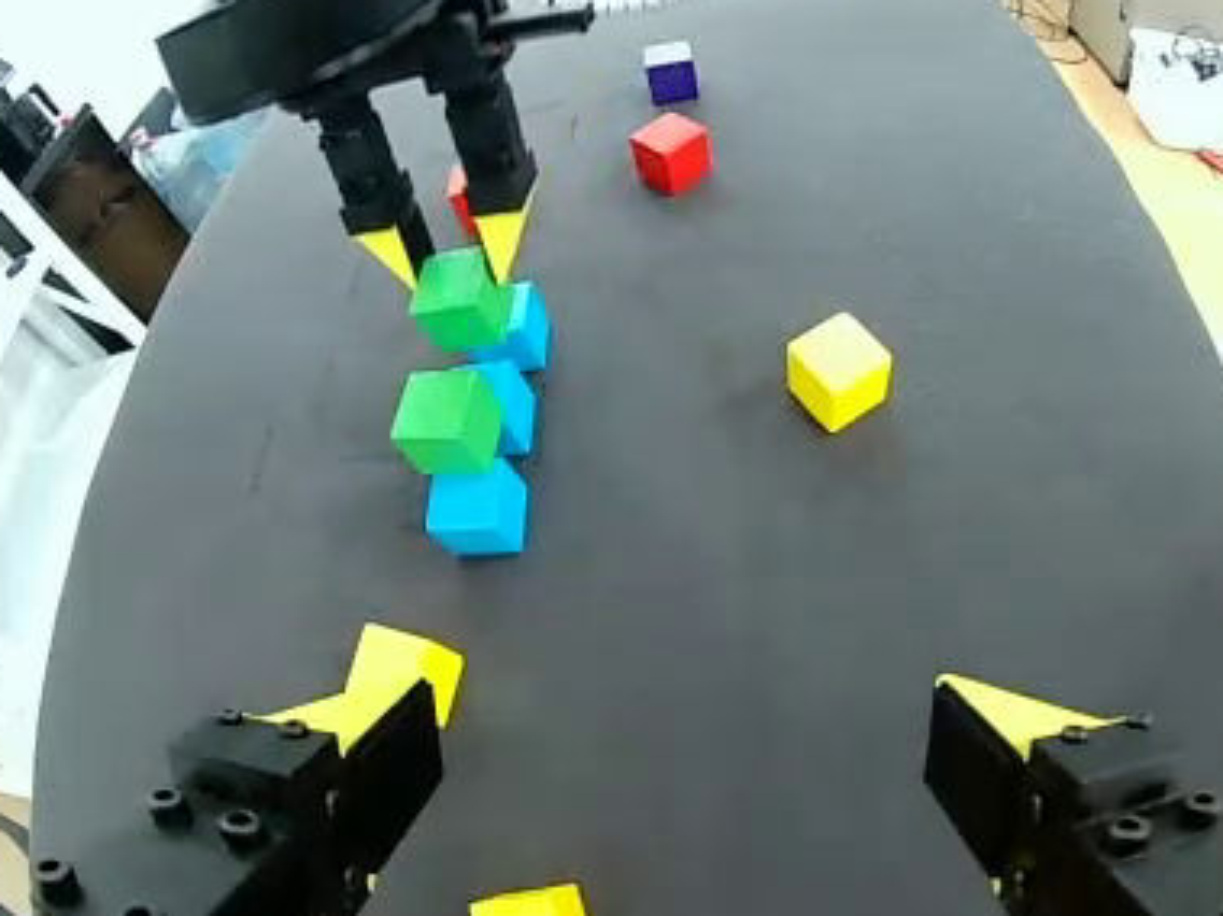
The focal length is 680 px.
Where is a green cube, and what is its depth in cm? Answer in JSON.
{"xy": [443, 430], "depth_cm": 23.3}
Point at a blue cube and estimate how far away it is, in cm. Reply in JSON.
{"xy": [472, 511], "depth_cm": 24.8}
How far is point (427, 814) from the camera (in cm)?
22.1
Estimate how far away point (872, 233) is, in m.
0.325
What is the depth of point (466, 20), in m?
0.165
